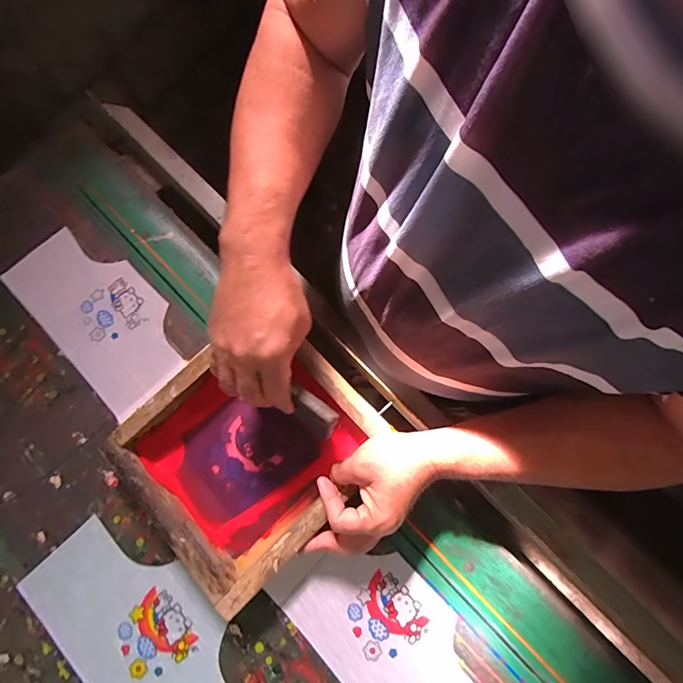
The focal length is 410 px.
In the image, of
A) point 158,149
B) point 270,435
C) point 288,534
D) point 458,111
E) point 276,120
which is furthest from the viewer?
point 158,149

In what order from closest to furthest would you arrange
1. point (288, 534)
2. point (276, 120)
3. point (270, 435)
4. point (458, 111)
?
point (458, 111), point (276, 120), point (288, 534), point (270, 435)

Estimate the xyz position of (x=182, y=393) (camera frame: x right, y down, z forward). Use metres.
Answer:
(-0.182, 0.059, 0.465)

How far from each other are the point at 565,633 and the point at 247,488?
1.272ft

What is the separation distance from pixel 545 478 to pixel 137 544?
0.453m

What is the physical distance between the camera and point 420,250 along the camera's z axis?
32.0 centimetres

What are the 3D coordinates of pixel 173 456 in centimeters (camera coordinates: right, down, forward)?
(-20.2, 13.8, 48.7)

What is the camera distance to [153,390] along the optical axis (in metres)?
0.507

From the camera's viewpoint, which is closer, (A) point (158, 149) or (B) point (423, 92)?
(B) point (423, 92)

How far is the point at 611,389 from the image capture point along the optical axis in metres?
0.350

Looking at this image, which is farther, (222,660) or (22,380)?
(22,380)

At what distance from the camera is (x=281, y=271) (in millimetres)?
368

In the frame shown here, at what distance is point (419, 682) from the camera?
0.433 m

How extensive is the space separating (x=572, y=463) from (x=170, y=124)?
182.5cm

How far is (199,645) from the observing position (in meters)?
0.446

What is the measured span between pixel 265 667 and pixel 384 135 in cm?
54.0

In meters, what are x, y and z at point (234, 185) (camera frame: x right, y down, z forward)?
(-0.098, -0.144, 0.373)

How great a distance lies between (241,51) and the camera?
1661 millimetres

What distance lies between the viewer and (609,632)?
1.185m

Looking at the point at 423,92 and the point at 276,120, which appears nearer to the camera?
the point at 423,92

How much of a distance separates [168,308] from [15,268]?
217 millimetres

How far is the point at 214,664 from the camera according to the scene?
442 millimetres

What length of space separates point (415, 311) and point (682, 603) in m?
1.691
